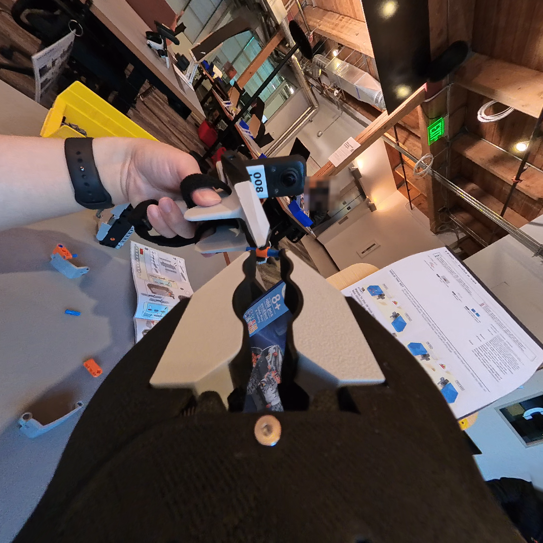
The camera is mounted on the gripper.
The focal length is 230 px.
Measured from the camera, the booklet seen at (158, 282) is 45 cm away.
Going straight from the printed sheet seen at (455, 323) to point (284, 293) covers 33 cm.
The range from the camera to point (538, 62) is 231 cm.
